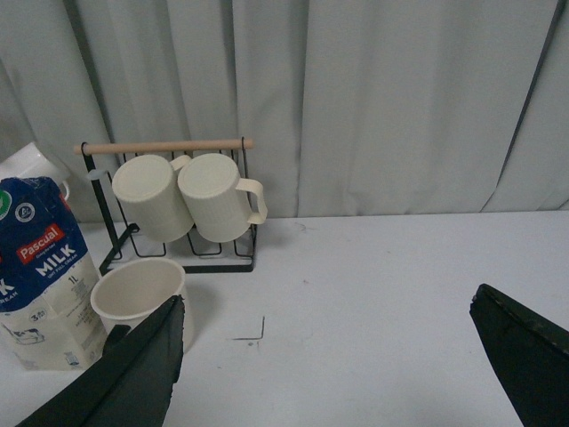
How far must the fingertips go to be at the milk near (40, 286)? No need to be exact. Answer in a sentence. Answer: Measured from the fingertips, the milk near (40, 286) is 31 cm away.
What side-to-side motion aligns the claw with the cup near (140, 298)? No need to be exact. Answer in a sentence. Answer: For the fingers to line up with the cup near (140, 298), the hand should shift 18 cm to the left.
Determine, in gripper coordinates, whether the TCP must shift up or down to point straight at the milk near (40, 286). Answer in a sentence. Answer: In the gripper's own frame, the vertical direction toward the milk near (40, 286) is down.
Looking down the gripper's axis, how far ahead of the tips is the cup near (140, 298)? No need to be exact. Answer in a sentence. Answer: Looking down the gripper's axis, the fingertips are behind the cup near (140, 298) by 24 cm.
